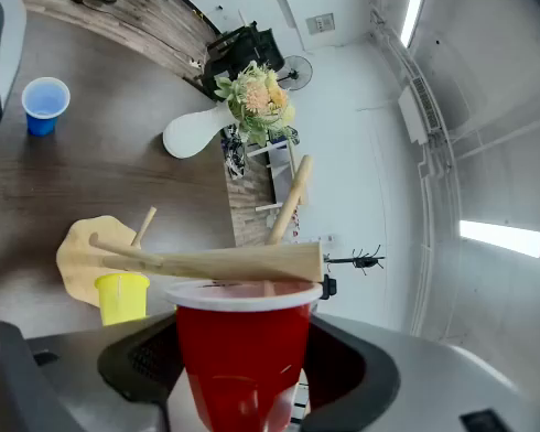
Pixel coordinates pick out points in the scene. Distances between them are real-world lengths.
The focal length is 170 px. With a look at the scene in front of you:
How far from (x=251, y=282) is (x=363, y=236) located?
330.4 cm

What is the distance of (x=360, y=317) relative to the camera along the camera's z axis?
113.36 inches

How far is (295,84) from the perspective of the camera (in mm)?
2928

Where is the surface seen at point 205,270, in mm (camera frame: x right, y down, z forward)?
(-41, 35, 97)

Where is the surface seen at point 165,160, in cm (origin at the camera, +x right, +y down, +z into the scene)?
(-25.5, -14.5, 36.0)

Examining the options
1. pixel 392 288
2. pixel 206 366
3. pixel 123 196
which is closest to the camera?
pixel 206 366

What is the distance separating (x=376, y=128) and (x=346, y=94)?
2.858 feet

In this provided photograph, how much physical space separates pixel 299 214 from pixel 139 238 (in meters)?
3.154

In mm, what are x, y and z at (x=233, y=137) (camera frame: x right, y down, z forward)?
(-463, -1047, 2069)

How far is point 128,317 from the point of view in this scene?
0.401 ft

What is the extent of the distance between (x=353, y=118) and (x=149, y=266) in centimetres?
371.1

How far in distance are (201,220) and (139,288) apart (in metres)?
0.313

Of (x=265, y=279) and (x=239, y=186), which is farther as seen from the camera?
(x=239, y=186)

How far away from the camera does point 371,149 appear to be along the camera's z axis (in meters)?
2.784

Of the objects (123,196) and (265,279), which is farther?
(123,196)

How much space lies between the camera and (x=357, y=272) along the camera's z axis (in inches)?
114.98

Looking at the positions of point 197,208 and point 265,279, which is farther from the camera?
point 197,208

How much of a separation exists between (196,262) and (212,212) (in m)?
0.431

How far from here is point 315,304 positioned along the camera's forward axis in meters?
3.125

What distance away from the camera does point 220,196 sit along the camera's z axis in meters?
0.566

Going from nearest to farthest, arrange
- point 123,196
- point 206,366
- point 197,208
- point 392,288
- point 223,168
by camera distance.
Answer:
point 206,366
point 123,196
point 197,208
point 223,168
point 392,288

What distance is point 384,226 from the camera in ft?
9.113

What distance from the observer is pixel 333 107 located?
291.7 cm
